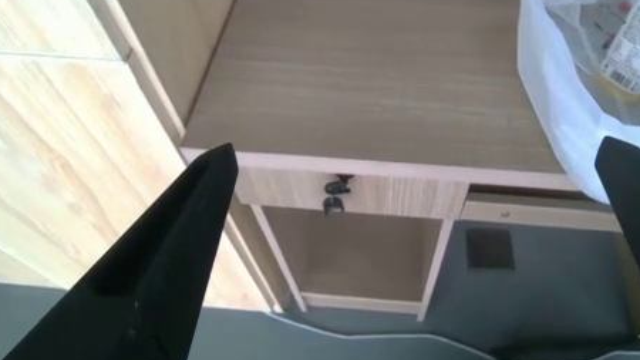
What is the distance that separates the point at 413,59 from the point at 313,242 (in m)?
0.619

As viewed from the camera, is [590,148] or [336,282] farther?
[336,282]

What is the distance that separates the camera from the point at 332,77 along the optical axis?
1.840 feet

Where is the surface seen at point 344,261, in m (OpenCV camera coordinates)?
(0.056, 0.184, 1.070)

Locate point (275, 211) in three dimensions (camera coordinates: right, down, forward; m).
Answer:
(-0.071, 0.051, 0.773)

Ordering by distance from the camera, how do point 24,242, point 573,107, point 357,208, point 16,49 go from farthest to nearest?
point 24,242, point 357,208, point 16,49, point 573,107

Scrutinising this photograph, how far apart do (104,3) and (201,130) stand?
16.4cm

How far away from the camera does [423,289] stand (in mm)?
939

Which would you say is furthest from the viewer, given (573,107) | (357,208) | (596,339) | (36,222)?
(596,339)

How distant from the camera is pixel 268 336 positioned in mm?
1119

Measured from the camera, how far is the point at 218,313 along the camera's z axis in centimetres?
116.3

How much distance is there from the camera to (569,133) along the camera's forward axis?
0.417 meters

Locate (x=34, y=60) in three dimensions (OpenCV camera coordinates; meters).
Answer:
(-0.256, -0.108, 0.455)

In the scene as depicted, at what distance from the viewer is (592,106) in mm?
386

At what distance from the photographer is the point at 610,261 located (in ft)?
3.709

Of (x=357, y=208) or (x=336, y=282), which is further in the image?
(x=336, y=282)

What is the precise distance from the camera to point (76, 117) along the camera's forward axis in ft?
1.714

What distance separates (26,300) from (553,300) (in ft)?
4.213

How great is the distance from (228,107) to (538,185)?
0.350 m

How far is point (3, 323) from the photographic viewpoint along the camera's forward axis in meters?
1.212

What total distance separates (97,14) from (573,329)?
111.6cm

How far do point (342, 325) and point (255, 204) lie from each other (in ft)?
1.904

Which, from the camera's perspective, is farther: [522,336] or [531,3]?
[522,336]
